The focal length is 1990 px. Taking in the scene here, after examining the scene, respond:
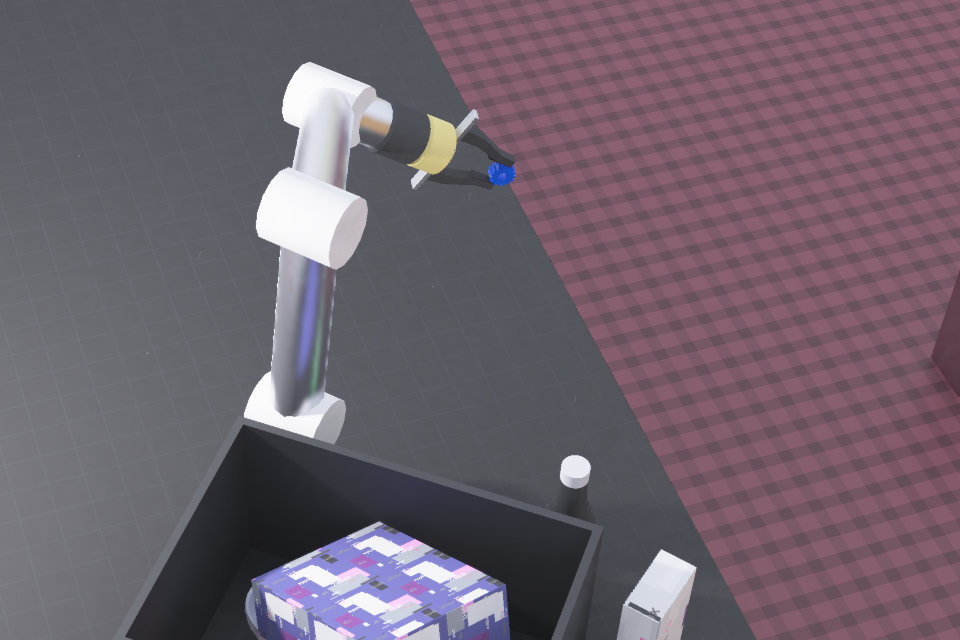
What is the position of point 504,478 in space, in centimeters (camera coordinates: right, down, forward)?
(2.9, 18.5, 233.0)

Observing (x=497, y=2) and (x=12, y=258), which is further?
(x=497, y=2)

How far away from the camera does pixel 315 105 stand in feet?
7.387

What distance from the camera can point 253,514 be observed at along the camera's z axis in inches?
86.26

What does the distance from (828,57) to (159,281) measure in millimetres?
2166

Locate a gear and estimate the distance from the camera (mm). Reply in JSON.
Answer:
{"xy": [501, 174], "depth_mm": 2495}

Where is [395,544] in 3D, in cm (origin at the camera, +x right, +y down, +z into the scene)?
(-8.7, 23.2, 205.9)

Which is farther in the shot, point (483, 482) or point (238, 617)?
point (483, 482)

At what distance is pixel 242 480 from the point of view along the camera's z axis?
7.009 ft

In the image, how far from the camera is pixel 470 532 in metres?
2.082

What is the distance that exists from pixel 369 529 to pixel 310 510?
0.289ft

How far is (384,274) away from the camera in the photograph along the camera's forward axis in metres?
2.543

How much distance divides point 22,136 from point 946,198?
2.032 m

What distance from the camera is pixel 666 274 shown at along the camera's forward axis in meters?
3.808

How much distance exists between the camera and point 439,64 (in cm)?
282.7

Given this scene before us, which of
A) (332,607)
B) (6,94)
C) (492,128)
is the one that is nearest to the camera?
(332,607)

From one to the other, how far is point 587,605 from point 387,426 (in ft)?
1.329

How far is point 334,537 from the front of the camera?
2.170 m
